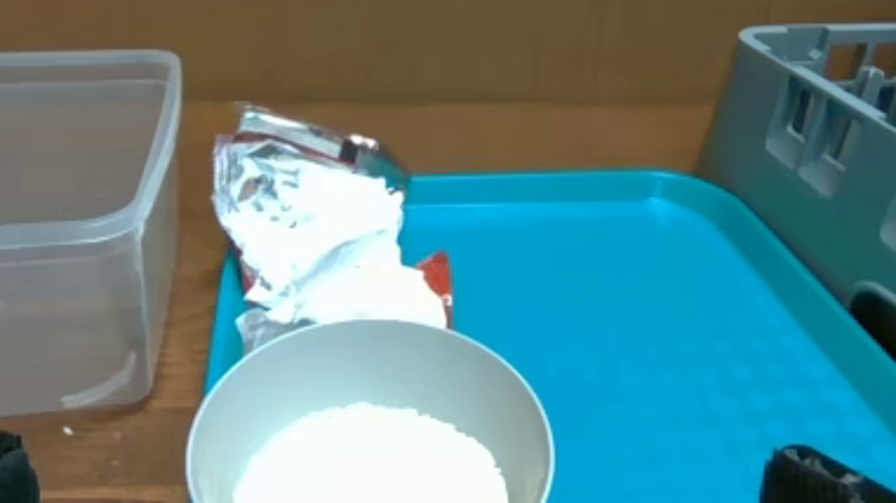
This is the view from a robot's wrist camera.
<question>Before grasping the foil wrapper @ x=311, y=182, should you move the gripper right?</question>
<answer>Nope</answer>
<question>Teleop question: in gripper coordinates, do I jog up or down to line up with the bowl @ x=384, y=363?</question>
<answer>down</answer>
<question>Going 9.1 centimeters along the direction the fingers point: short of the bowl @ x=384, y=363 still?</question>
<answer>Yep</answer>
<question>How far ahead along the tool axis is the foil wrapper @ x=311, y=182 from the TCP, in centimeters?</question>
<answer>28.4</answer>
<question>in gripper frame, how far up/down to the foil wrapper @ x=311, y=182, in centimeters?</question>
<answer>down 8.9</answer>
